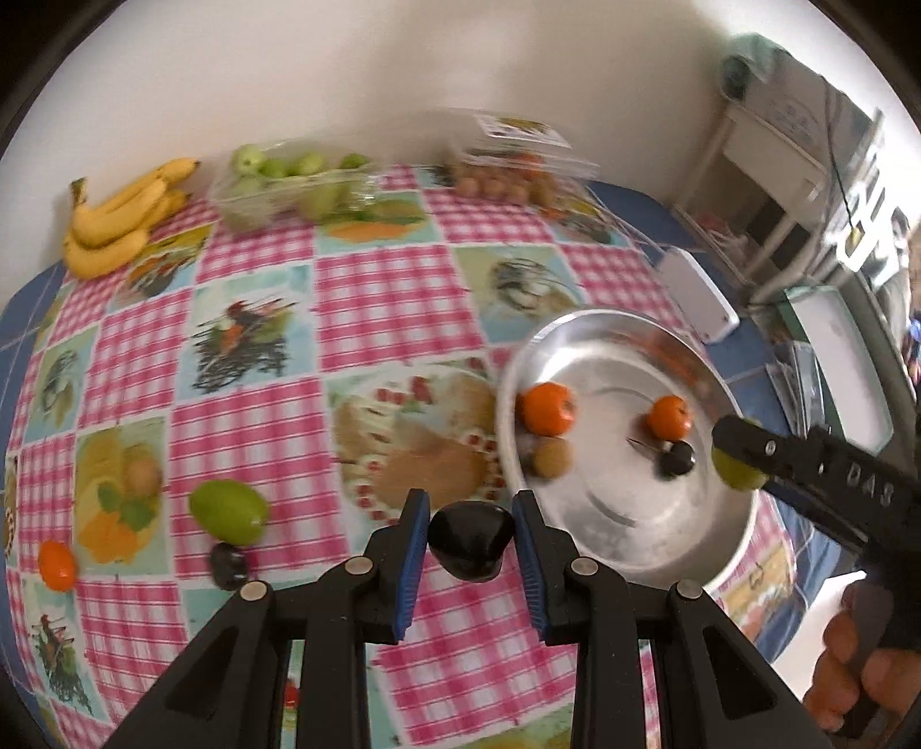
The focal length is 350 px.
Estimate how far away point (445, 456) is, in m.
0.220
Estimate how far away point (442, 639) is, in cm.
16.7
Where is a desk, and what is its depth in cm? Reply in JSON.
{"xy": [380, 300], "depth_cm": 26.7}
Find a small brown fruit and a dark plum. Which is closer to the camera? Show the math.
Small brown fruit: at (551, 456), depth ≈ 21.1 cm
Dark plum: at (228, 566), depth ≈ 14.4 cm
Compare the depths: 14.4 < 21.1
Closer: dark plum
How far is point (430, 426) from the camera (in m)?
0.227
